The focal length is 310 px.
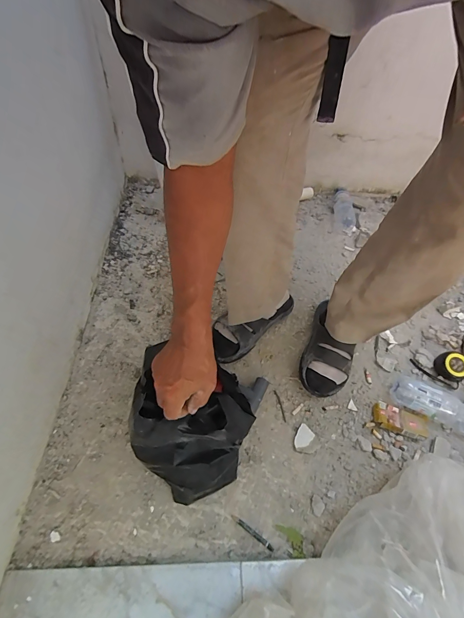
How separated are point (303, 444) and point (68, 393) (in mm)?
520

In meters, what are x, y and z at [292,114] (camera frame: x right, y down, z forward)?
(0.085, -0.273, 0.446)

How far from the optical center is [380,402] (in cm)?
72.9

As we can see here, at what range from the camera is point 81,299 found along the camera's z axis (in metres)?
0.76

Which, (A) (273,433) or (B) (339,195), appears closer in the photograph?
(A) (273,433)

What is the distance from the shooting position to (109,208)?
96.9 cm

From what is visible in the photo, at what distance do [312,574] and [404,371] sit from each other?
1.679ft

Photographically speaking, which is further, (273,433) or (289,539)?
(273,433)

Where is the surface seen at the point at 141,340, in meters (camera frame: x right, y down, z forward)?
(-0.231, 0.081, 0.780)

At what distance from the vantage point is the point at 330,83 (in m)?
0.43

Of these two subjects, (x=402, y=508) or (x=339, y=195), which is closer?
(x=402, y=508)

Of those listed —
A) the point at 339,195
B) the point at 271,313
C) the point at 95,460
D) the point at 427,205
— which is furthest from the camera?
the point at 339,195

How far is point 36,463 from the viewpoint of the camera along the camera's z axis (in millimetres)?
566

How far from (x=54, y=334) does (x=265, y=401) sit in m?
0.48

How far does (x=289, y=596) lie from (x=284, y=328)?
1.791 feet

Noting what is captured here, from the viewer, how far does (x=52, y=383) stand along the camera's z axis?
2.009ft

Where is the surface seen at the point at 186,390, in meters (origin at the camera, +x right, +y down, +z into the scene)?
(-0.062, 0.110, 0.411)

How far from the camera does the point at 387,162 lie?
1.15 m

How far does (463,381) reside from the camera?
77.6 centimetres

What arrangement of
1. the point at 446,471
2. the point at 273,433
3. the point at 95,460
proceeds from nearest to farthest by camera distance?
the point at 446,471 < the point at 95,460 < the point at 273,433

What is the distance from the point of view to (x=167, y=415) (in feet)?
1.44

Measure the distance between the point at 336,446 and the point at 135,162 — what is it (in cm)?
110.7

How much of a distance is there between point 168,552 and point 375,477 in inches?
16.64
